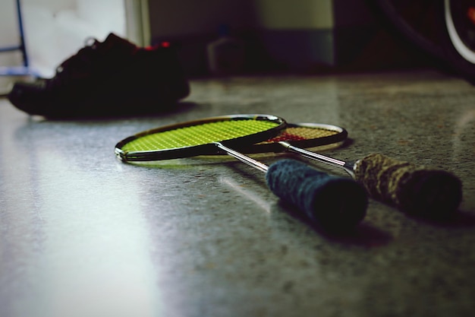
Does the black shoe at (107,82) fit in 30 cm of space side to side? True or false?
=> True
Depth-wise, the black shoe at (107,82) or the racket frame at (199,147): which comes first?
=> The racket frame
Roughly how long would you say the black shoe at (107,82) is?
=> Approx. 29.9 cm
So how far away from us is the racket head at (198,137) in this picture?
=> Approx. 111.8 cm
